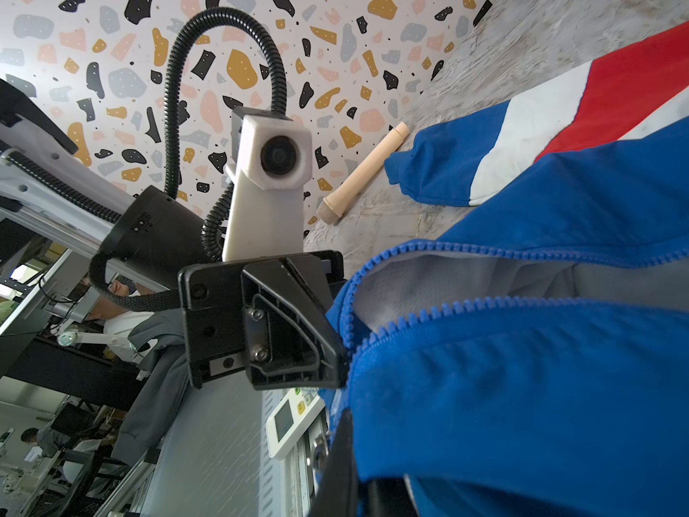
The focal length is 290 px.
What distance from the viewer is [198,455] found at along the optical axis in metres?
0.506

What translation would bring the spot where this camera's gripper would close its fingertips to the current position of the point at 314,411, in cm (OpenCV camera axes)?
(-3.6, 10.5, 22.2)

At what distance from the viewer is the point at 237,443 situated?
427 millimetres

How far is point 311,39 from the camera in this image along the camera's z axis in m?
0.609

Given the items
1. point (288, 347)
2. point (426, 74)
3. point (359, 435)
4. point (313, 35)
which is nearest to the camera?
point (359, 435)

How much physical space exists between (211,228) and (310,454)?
0.242m

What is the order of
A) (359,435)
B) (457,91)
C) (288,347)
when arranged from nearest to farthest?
(359,435)
(288,347)
(457,91)

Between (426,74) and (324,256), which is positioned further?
(426,74)

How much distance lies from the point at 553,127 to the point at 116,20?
0.734 meters

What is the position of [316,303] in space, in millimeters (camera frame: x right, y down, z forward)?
(-13, 20, 138)

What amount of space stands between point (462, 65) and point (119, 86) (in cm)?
66.2

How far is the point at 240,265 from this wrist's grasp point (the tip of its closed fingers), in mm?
100

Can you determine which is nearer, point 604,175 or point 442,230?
point 604,175

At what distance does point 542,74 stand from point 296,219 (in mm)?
369

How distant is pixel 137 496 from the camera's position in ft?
2.061

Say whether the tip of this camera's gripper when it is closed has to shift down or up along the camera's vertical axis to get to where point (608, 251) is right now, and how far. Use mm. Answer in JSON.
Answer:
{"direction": "up", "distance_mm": 53}

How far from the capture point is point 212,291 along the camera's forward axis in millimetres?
156

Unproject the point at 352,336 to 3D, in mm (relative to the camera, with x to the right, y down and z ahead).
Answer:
(3, 29, 114)

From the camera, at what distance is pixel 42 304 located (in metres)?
0.738

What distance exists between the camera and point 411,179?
0.388 meters

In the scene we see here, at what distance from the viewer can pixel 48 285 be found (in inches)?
28.80

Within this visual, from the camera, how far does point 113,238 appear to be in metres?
0.198

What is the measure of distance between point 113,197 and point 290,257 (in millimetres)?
214

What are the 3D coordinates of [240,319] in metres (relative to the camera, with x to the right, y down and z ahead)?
(-0.058, 0.032, 0.168)

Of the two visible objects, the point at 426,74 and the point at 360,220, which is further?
the point at 426,74

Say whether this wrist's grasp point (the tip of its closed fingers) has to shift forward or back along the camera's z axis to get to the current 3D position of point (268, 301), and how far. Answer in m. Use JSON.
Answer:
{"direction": "forward", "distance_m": 0.051}
